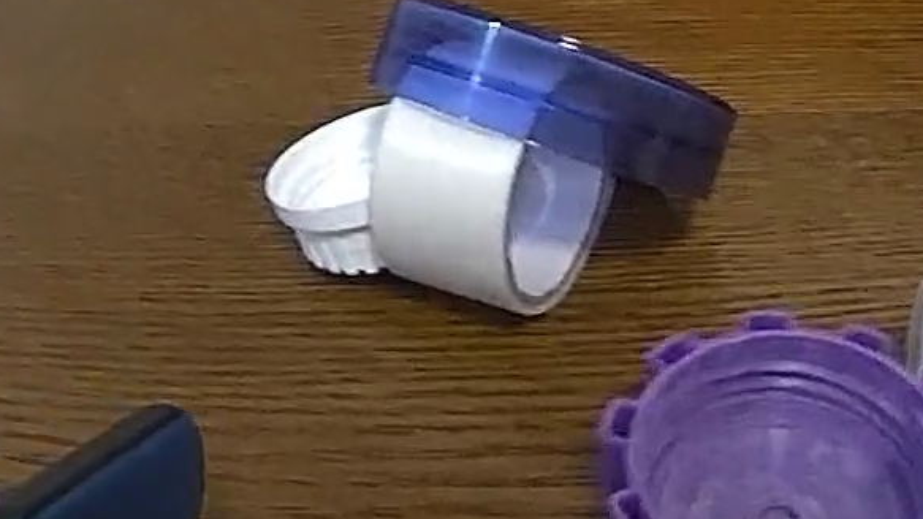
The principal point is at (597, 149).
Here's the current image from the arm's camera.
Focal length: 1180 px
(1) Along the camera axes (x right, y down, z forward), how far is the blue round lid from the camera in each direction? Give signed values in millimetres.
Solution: [-1, -4, 189]
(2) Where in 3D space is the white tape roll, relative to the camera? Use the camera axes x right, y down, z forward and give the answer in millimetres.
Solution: [-15, 16, 186]
